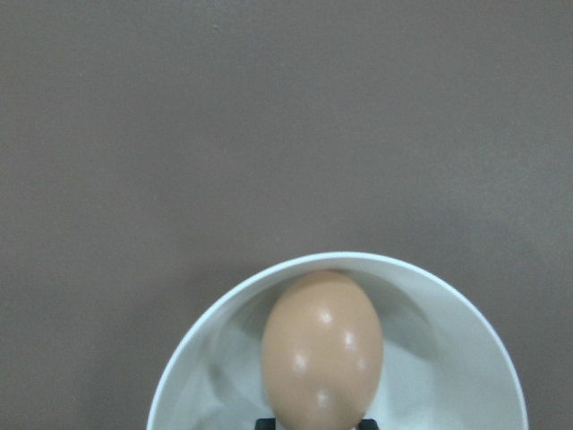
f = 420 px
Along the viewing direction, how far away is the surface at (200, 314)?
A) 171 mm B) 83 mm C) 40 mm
A
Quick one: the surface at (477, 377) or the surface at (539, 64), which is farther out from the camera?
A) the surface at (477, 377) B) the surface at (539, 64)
B
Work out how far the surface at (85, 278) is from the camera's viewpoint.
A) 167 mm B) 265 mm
A
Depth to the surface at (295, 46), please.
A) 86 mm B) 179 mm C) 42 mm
B
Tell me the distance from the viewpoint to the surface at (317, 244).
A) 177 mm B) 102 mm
A
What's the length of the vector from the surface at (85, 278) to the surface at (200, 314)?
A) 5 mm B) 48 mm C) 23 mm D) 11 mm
B
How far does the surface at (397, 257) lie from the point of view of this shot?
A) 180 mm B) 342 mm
A
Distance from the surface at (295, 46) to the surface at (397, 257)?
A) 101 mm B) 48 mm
A
